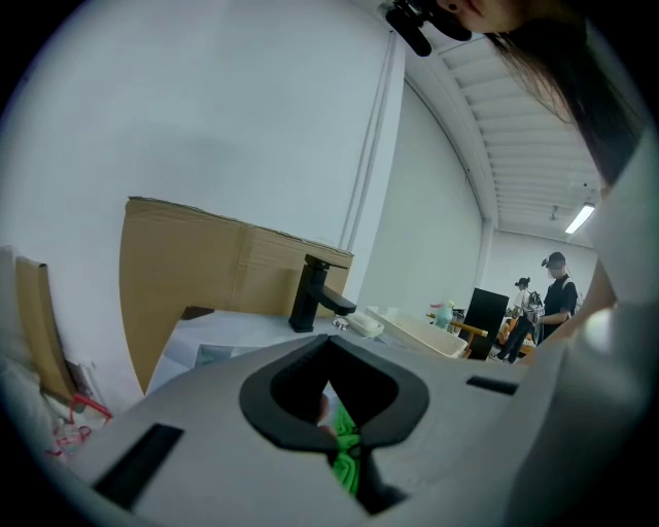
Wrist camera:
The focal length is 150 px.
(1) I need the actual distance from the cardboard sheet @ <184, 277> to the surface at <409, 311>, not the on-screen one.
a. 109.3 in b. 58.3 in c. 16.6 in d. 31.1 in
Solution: b
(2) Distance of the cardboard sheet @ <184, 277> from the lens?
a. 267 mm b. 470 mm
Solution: a
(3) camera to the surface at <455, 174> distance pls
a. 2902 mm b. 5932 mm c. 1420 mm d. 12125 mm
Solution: c
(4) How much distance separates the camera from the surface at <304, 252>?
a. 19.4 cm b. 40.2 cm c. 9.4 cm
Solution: b
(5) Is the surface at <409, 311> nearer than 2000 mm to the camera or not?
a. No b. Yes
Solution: b
